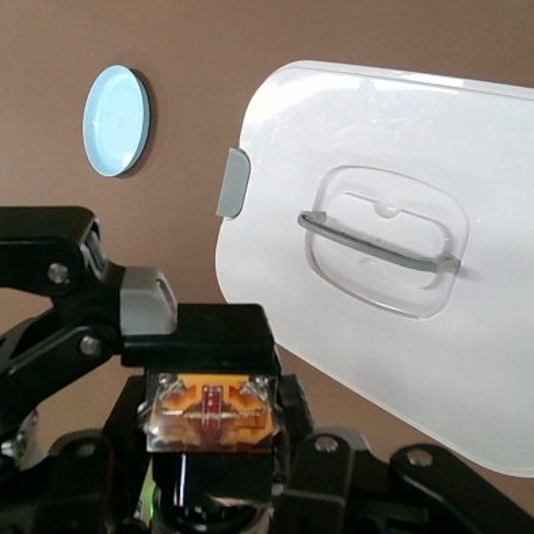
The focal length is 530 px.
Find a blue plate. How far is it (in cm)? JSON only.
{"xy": [117, 103], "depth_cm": 89.0}
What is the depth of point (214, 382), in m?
0.125
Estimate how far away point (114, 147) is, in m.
0.898
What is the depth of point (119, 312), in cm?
14.3
